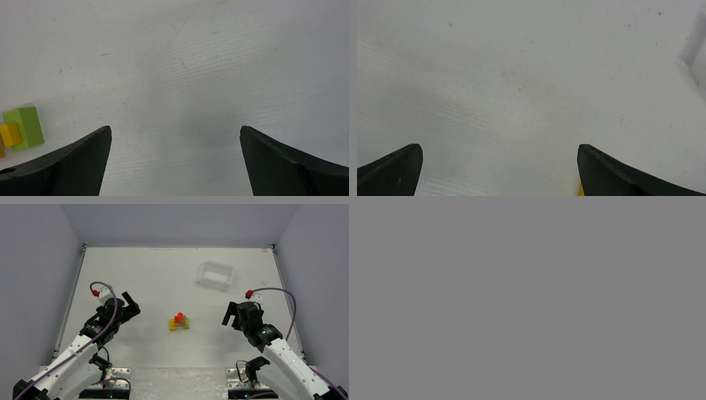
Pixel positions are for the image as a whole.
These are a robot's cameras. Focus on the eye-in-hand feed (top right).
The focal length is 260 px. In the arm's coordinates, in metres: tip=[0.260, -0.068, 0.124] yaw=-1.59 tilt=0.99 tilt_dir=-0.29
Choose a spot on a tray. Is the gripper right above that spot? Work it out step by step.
Tray: at (703, 45)
Going straight down, the gripper lands at: (453, 154)
Error right in the image ≈ 0.385 m
Error up in the image ≈ 0.169 m
Image right, in the arm's axes = (cos(yaw), sin(yaw)) = (cos(-1.59), sin(-1.59)) = (-0.019, -1.000)
Image up, in the arm's axes = (-sin(yaw), cos(yaw)) = (1.000, -0.019)
Move = error right × image right + error up × image up = 0.385 × (-0.019, -1.000) + 0.169 × (1.000, -0.019) = (0.162, -0.388) m
Target = tip + move = (0.260, -0.068) + (0.162, -0.388) = (0.422, -0.456) m
Length of the move = √(0.162² + (-0.388)²) = 0.420 m
Lined up (within 0.02 m)? 0.420 ≥ 0.02, so no
